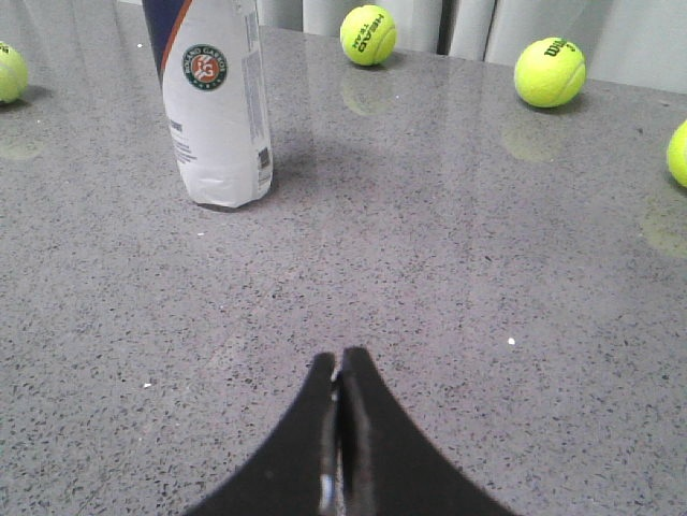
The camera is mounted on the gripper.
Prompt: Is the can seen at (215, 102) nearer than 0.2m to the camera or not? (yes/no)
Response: no

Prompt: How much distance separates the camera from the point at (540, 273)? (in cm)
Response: 35.9

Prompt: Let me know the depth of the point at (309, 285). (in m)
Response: 0.352

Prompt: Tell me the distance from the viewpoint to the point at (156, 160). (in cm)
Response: 47.3

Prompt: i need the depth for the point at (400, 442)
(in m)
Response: 0.077

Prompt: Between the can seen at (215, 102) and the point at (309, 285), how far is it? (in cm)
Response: 13.8

